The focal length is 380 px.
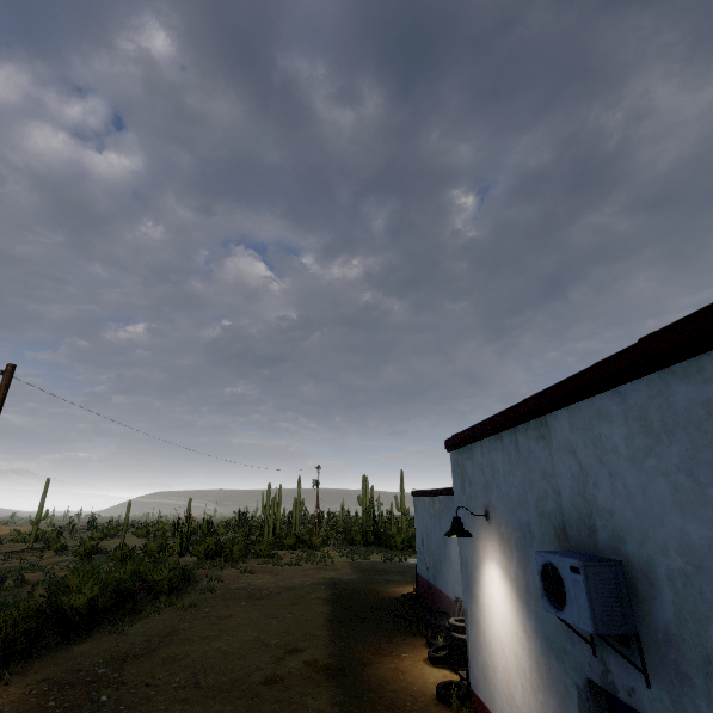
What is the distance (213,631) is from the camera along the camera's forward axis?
12.1 metres

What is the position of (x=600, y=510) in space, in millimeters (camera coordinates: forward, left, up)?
(3702, -2334, -1495)

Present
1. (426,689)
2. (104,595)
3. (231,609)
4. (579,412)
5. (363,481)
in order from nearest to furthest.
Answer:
1. (579,412)
2. (426,689)
3. (104,595)
4. (231,609)
5. (363,481)

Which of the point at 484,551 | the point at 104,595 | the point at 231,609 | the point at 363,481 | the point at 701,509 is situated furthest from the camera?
the point at 363,481

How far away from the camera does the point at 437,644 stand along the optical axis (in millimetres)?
10471

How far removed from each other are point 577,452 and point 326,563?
93.0ft

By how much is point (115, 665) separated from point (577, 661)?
448 inches

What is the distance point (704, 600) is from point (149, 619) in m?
17.2

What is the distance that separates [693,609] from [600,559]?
27.7 inches

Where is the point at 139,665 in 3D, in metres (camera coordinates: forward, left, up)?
(9.56, 5.53, -7.90)

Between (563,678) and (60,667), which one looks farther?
(60,667)

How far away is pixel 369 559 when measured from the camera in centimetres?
3166

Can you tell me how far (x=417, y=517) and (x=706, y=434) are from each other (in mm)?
16171

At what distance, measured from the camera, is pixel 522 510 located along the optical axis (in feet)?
16.8

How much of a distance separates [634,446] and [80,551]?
1875 inches

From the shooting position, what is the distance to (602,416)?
3.71m

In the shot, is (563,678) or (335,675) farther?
(335,675)

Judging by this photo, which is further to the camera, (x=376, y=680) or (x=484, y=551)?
(x=376, y=680)

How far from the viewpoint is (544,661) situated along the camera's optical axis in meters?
4.55

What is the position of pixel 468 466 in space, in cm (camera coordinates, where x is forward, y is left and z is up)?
(707, -206, -206)

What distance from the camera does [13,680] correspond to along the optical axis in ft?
29.9

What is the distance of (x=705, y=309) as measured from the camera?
265cm

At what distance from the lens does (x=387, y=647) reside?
10.6m
